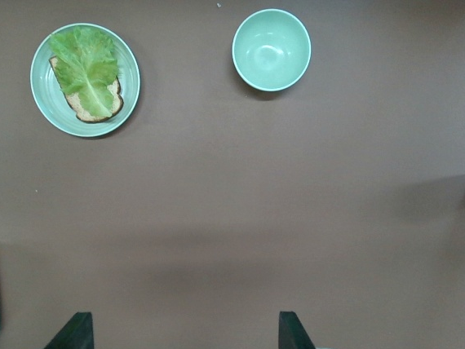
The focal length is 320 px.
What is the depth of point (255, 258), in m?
0.64
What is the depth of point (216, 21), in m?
0.58
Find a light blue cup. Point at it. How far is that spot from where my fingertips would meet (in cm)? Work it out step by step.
Where the fingertips would meet: at (186, 318), depth ≈ 16.4 cm
Light blue cup: at (272, 42), depth ≈ 56.8 cm
Forward = object depth - fingertip depth = 56.8 - 16.4 = 40.4 cm
Right of the fingertips ≈ 12.9 cm
Down from the fingertips ≈ -34.5 cm
Straight-line distance = √(forward² + right² + down²) = √(40.4² + 12.9² + (-34.5)²) = 54.7 cm
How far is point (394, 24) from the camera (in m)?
0.58
